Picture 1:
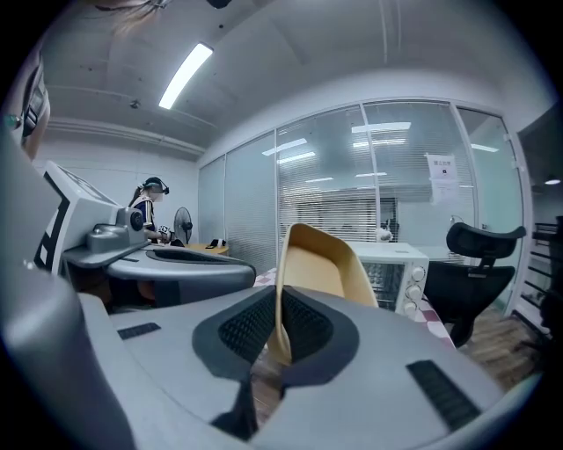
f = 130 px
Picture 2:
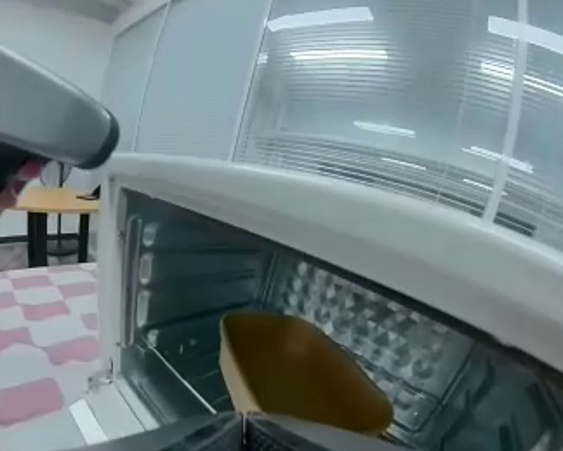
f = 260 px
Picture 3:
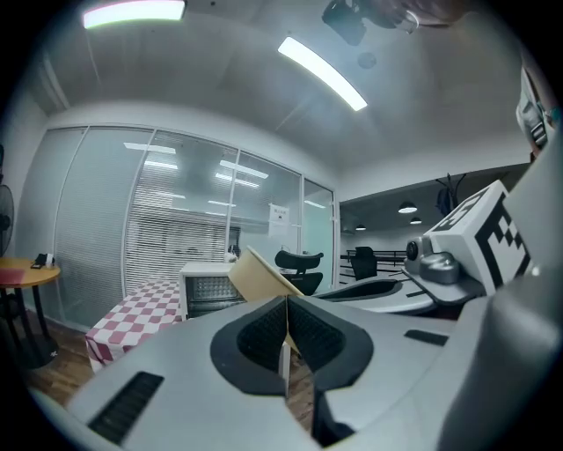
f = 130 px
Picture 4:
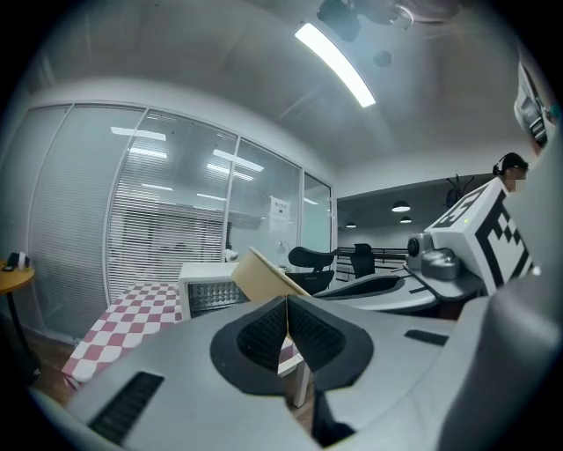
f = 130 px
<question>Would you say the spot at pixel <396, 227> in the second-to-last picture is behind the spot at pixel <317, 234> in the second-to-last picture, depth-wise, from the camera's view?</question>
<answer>yes</answer>
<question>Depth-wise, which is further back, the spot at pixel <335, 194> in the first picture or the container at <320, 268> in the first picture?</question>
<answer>the spot at pixel <335, 194> in the first picture</answer>
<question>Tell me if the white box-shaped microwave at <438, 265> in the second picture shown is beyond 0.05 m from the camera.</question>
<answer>yes</answer>
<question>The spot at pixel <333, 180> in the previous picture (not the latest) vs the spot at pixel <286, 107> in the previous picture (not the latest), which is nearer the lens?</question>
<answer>the spot at pixel <286, 107> in the previous picture (not the latest)</answer>
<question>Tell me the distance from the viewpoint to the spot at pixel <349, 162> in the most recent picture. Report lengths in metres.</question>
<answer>about 2.38 m</answer>
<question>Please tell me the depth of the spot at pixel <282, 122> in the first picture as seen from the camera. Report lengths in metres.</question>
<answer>about 1.51 m</answer>
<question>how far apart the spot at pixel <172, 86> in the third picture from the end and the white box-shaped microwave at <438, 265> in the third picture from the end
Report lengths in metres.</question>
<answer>about 1.97 m</answer>
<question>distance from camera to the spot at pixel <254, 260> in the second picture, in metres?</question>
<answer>about 0.37 m</answer>
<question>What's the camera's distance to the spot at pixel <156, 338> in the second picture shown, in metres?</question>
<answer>about 0.26 m</answer>
